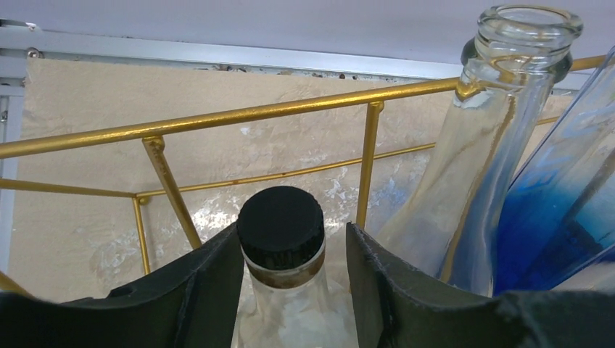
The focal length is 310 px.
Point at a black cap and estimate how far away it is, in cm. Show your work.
Pixel: (281, 226)
Endpoints: (238, 234), (322, 222)
Size in the image = sqrt((322 - 238)**2 + (234 - 222)**2) = 85 px
Real size ~ 2.7 cm
Distance from the camera = focal length * real size / size in the image = 310 * 2.7 / 85 = 9.8 cm
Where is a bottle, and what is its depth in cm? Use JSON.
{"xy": [439, 233], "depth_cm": 15.0}
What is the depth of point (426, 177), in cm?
14.2
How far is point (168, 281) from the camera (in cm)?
7.9
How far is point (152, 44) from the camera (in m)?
0.326
